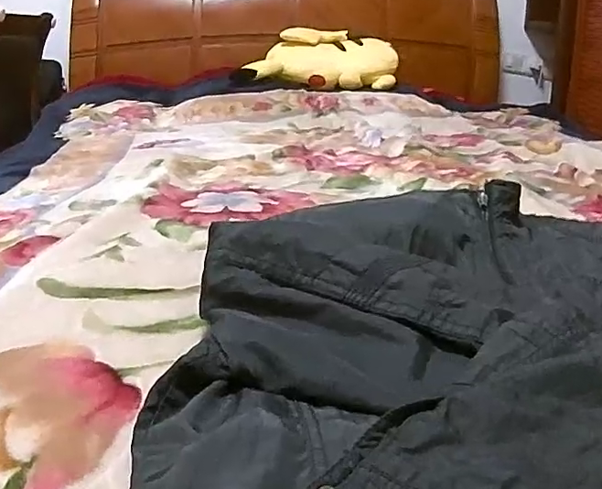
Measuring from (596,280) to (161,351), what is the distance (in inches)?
13.25

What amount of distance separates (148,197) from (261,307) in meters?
0.355

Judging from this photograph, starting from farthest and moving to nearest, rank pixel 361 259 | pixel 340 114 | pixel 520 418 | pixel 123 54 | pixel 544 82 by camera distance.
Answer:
pixel 544 82 → pixel 123 54 → pixel 340 114 → pixel 361 259 → pixel 520 418

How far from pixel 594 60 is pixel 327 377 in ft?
5.032

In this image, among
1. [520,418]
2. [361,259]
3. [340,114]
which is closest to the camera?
[520,418]

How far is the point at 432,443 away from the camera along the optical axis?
0.754ft

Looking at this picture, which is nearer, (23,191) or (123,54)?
(23,191)

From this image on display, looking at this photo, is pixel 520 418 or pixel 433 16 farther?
pixel 433 16

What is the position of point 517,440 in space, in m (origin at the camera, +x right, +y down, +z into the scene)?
(0.098, 0.086, 0.233)

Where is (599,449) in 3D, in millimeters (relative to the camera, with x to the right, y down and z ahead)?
(136, 88, 221)

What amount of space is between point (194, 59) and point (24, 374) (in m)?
1.534

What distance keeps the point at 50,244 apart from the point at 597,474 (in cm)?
51.1

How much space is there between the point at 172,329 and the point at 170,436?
0.128 meters

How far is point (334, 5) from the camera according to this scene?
1.724 meters

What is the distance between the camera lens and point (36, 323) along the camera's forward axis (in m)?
0.371

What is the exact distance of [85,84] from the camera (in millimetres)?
1652

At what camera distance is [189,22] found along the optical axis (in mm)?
1675

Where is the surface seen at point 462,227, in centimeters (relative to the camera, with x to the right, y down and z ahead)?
(13.4, -1.7, 46.4)

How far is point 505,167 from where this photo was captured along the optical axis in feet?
2.959

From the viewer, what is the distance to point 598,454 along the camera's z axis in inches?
8.58

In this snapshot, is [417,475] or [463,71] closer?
[417,475]

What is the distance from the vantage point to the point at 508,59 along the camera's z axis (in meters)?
1.897

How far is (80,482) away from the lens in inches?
9.04
